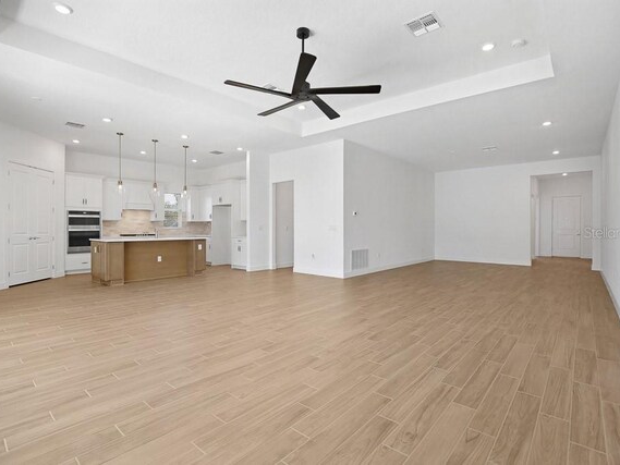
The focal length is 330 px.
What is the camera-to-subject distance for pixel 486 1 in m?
3.16

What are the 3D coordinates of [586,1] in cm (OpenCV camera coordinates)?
(227, -190, 281)

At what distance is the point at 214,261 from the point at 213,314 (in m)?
6.01

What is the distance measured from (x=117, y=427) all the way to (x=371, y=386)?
1.57m

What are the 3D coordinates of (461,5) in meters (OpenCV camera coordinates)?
(1.44, -2.16, 3.22)

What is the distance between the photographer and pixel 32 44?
3534 millimetres

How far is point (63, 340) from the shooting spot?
10.5 ft

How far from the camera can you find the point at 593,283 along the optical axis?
6684 mm

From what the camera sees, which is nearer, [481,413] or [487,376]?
[481,413]

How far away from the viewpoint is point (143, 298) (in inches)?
202

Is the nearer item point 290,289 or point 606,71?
point 606,71

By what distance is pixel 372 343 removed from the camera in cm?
316

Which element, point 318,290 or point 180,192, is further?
point 180,192

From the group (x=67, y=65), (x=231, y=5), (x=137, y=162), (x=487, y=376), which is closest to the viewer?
(x=487, y=376)

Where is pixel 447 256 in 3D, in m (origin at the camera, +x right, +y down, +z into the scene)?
(4.58, 0.80, 11.29)

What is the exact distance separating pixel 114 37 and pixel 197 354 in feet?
11.8

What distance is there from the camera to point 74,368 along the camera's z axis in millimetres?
2554

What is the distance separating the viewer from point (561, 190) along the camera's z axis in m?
12.2

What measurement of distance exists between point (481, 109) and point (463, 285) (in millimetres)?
3148

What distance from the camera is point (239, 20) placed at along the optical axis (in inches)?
134

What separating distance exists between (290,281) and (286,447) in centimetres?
517

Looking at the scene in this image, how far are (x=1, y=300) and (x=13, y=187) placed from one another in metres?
2.39

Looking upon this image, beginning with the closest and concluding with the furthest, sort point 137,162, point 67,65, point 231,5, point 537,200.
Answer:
point 231,5 → point 67,65 → point 137,162 → point 537,200
